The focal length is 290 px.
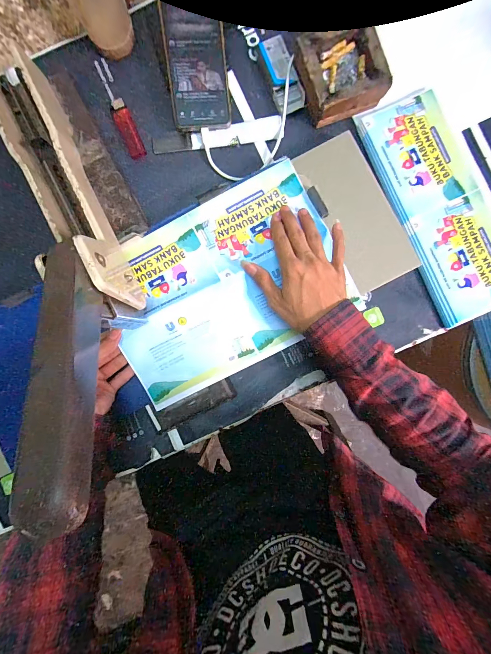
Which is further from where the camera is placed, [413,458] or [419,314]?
[419,314]

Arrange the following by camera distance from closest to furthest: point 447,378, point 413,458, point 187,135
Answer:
point 413,458
point 187,135
point 447,378

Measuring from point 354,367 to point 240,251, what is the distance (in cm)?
20.2

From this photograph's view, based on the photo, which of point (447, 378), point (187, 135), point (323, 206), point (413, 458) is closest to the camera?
point (413, 458)

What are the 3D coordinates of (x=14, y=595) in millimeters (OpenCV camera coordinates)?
(-206, 240, 256)

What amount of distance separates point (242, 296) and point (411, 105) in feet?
1.17

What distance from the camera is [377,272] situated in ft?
1.29

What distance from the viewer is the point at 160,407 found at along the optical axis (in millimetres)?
379

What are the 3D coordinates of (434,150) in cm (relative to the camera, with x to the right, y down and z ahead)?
(25.8, -24.0, 39.1)

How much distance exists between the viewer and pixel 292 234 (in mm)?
351

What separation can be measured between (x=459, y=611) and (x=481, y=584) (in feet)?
0.08

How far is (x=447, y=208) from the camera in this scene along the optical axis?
15.36 inches

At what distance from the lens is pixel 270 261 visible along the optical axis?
0.37 metres

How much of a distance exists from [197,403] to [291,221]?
26.4 centimetres

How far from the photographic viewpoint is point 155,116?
0.42 meters

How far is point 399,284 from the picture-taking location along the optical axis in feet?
1.29

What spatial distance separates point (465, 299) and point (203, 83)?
0.45m

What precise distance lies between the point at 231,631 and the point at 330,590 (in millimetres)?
107

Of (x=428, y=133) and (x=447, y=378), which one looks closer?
(x=428, y=133)

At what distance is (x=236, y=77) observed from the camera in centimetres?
41.0

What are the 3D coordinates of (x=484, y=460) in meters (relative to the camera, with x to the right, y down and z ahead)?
(0.233, 0.131, 0.281)

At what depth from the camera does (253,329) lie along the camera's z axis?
1.229ft
